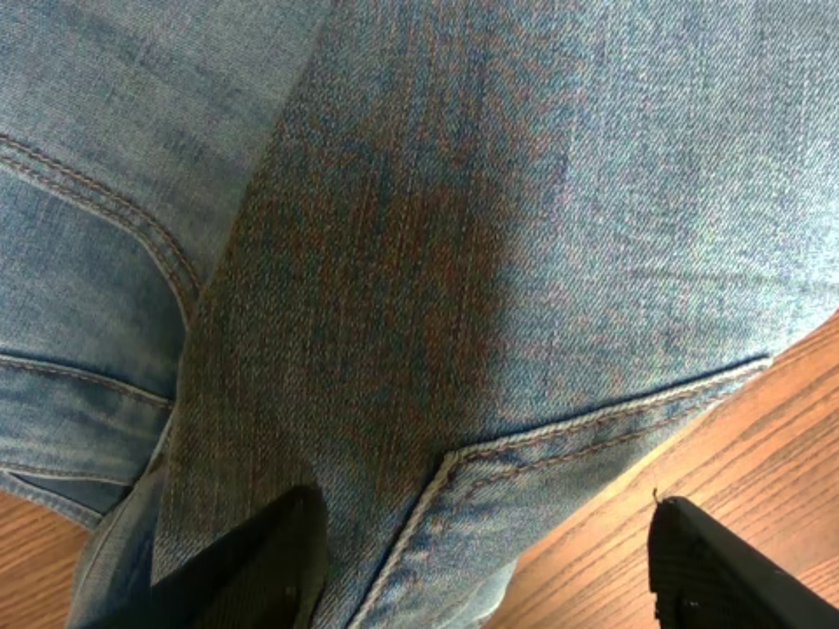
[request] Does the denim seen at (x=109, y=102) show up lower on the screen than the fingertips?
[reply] No.
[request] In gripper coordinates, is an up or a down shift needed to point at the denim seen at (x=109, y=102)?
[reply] Up.
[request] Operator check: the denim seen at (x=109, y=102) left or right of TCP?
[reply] Left.
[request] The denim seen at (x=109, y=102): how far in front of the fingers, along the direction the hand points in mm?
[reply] 109 mm.
